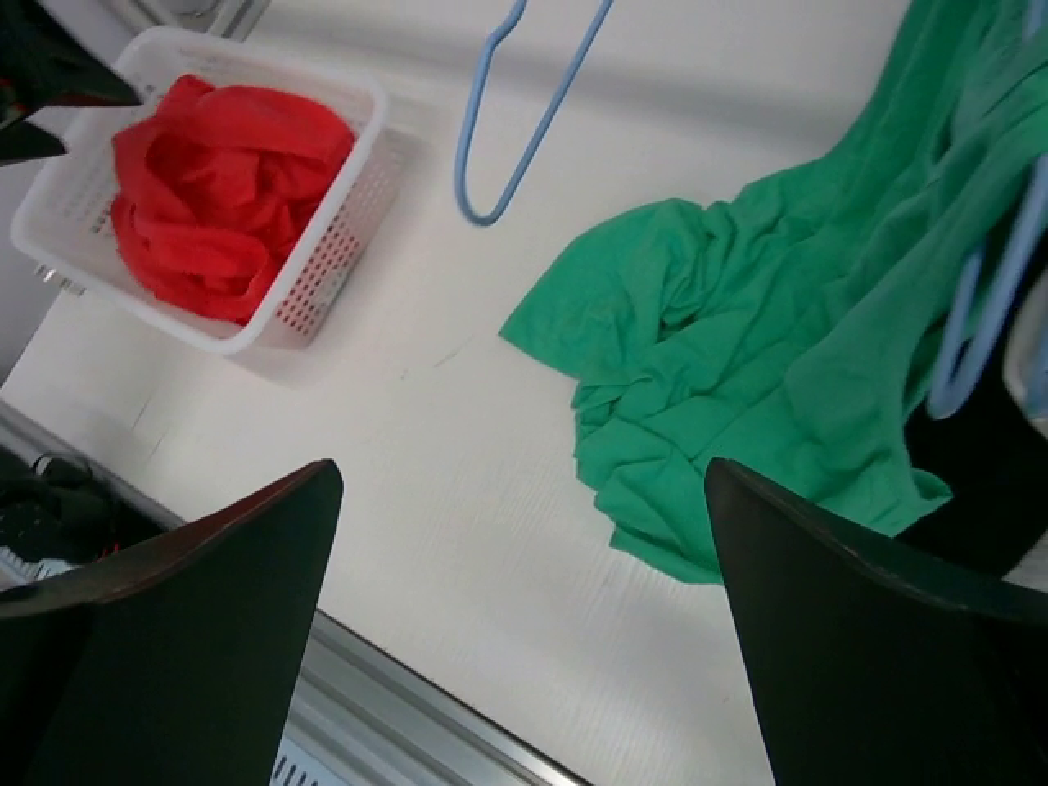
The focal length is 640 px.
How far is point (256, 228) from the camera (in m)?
0.571
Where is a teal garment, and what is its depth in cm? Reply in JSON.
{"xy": [758, 331], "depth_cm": 44.3}
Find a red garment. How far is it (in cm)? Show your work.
Pixel: (226, 172)
Endpoints: (147, 288), (265, 89)
Size in pixels = sqrt((265 - 147)^2 + (288 - 89)^2) = 231 px
Physical size: about 21.1 cm
Distance from the camera = focal length * physical size / size in pixels = 640 * 21.1 / 231 = 58.5 cm
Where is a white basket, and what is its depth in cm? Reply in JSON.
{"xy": [63, 228], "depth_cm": 63.7}
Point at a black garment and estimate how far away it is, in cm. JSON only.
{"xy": [991, 457], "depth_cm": 36.5}
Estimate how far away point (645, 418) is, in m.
0.457
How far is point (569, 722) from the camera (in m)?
0.442
